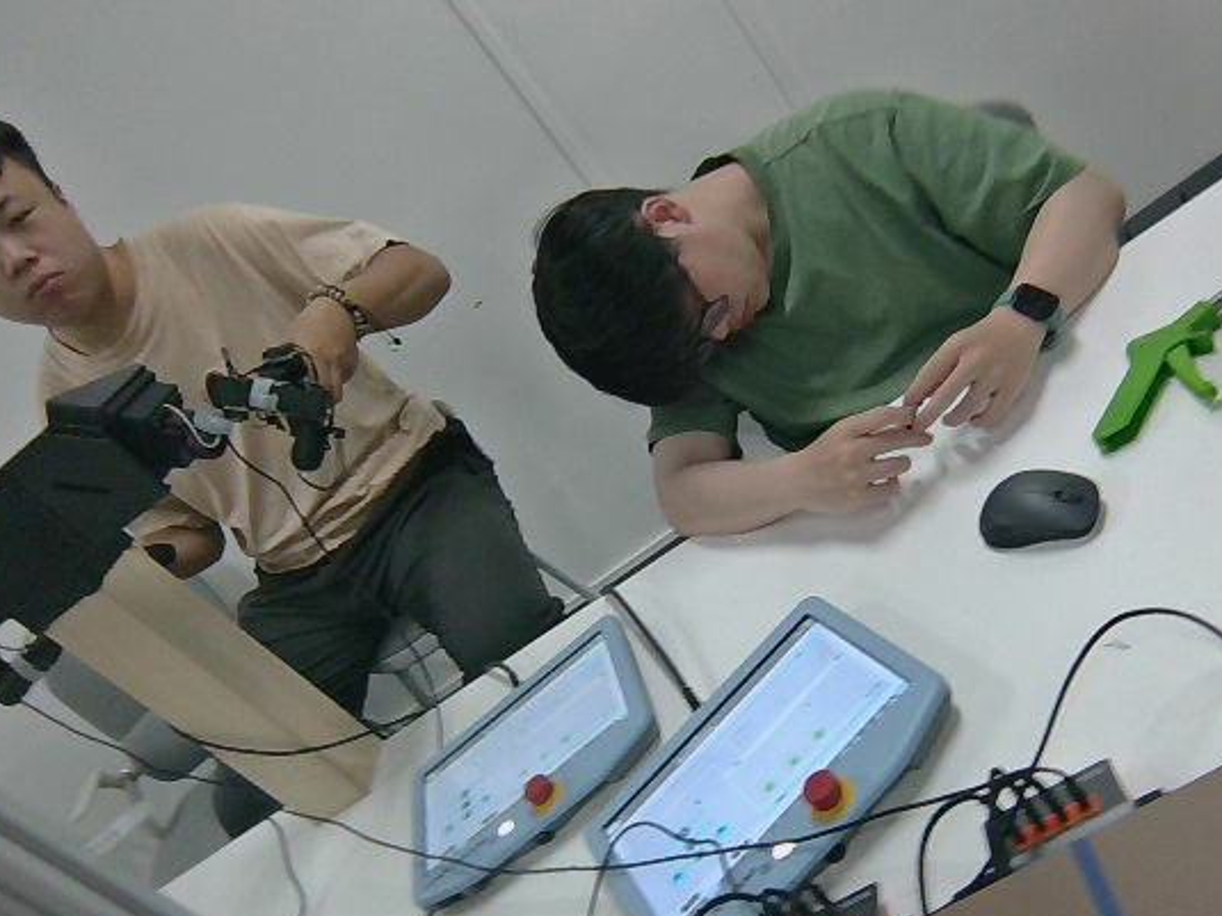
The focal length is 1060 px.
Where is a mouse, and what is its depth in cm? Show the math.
Location: (1038, 503)
Endpoints: (983, 508), (1099, 508)
Size in the image = 1099 − 983 = 116 px
Real size ≈ 9.4 cm
Depth = focal length × real size ÷ size in the image = 1060 × 9.4 ÷ 116 = 85.9 cm
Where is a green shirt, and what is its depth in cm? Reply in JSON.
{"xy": [907, 195], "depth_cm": 115.9}
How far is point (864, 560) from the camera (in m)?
0.998
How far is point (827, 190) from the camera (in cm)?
118.3
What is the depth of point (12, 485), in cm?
103.3
